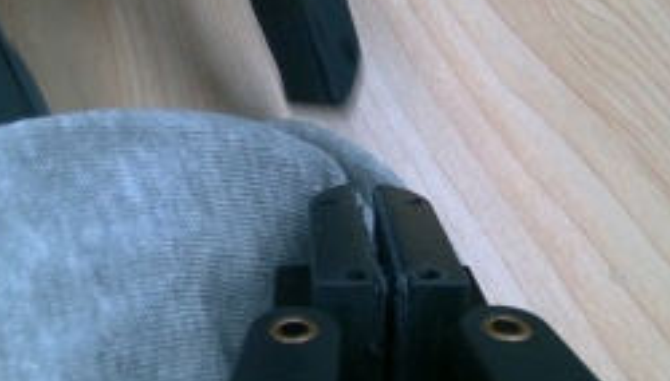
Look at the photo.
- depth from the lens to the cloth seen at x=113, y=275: 2.7 in.
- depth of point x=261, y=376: 2.3 in.
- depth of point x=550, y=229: 5.6 in.
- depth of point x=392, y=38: 6.2 in.
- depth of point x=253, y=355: 2.4 in.
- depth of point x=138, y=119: 2.9 in.
